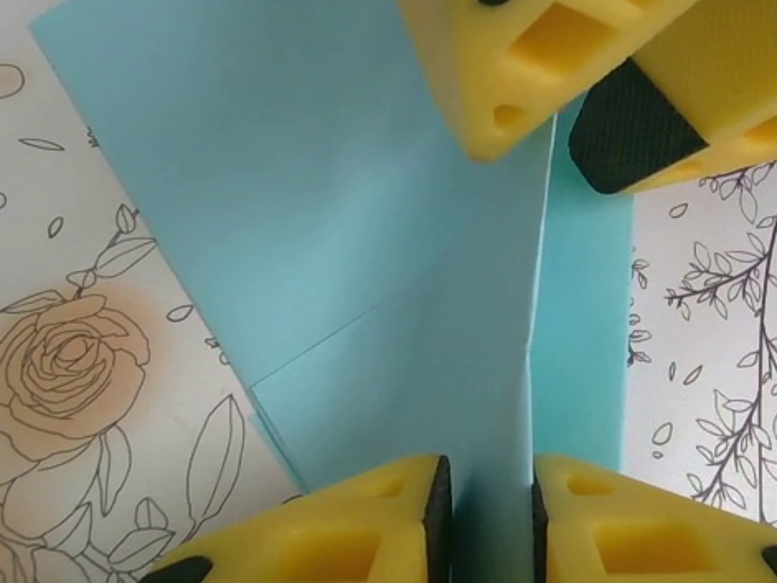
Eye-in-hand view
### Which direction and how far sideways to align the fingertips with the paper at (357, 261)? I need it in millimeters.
To line the gripper up with the paper at (357, 261), it needs to move 25 millimeters to the left.

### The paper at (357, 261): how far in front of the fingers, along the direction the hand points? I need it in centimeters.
Only counting the approach direction, the paper at (357, 261) is forward of the fingertip plane by 4.2 centimeters.

